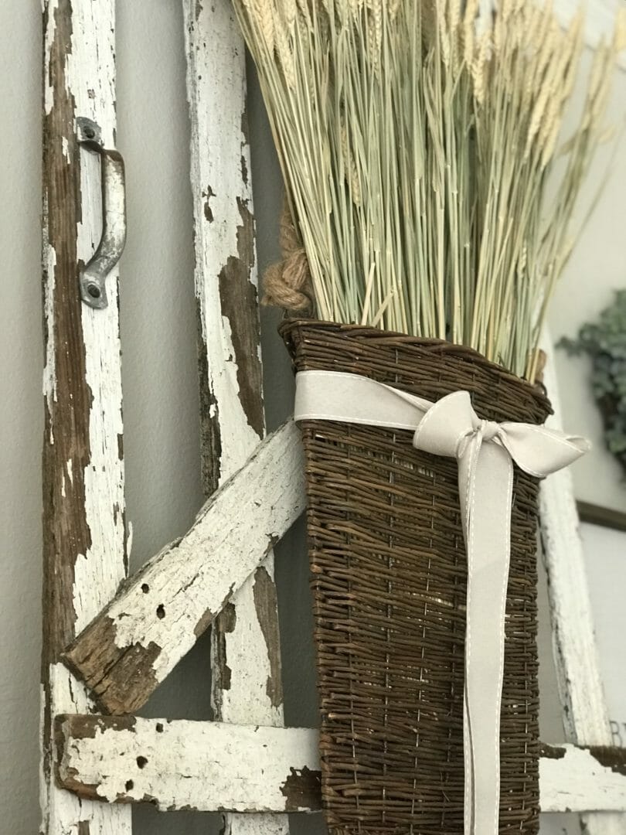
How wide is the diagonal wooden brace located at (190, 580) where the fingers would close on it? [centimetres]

Best guess: 6.8 centimetres.

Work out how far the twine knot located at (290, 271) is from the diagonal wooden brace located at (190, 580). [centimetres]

28.4 centimetres or so.

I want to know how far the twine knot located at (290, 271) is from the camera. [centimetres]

About 135.1 centimetres from the camera.

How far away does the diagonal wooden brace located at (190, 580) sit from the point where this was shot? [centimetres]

Roughly 128.0 centimetres from the viewpoint.

